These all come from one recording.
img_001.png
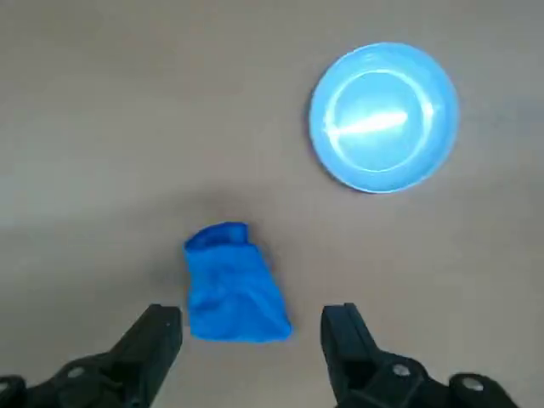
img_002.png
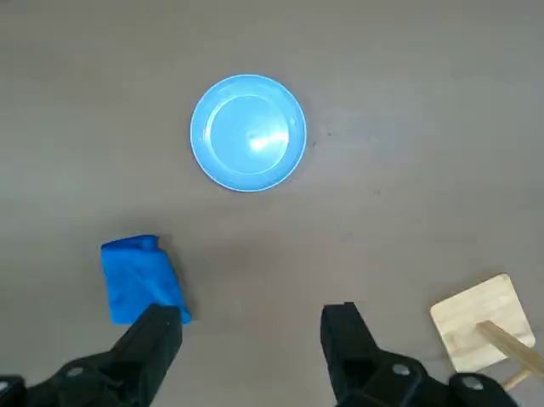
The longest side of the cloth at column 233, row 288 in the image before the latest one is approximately 17.0cm.
